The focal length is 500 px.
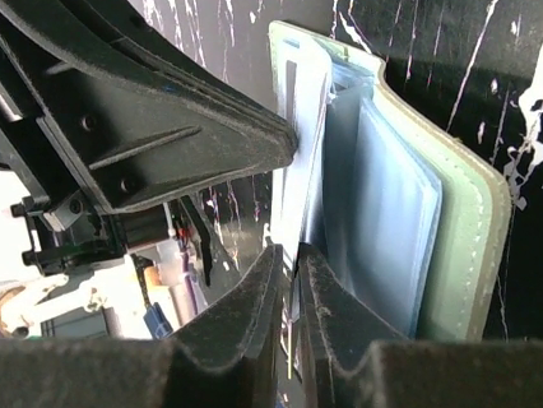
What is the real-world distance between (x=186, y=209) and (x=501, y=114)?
0.41 meters

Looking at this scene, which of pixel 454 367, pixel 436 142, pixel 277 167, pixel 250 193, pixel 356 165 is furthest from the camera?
pixel 250 193

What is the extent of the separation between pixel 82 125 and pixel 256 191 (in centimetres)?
11.5

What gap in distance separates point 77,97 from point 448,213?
0.15 m

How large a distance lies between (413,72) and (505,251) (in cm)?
5.3

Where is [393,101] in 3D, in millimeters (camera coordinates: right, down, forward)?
(32, -27, 128)

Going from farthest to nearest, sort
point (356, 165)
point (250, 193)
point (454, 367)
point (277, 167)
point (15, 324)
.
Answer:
point (15, 324) > point (250, 193) > point (277, 167) > point (356, 165) > point (454, 367)

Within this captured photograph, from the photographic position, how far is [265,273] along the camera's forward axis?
118mm

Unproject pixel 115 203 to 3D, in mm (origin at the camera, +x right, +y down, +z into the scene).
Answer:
(-63, 0, 207)

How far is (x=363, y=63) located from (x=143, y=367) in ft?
0.43

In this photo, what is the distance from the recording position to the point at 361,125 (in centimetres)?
13.4

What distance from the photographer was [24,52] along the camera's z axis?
17.8 cm

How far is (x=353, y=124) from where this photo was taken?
0.447 feet

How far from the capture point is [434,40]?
0.12 meters

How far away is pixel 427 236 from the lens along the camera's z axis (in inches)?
4.34

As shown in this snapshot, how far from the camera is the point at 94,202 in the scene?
0.704ft

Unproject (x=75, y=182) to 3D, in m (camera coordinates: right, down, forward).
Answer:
(-0.082, -0.009, 0.213)

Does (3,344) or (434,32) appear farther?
(434,32)

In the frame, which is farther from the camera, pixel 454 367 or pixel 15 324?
pixel 15 324

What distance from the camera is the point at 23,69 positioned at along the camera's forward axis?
6.98 inches

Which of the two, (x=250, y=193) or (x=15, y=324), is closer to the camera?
(x=250, y=193)

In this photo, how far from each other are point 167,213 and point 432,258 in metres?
0.43

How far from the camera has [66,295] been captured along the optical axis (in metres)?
1.51
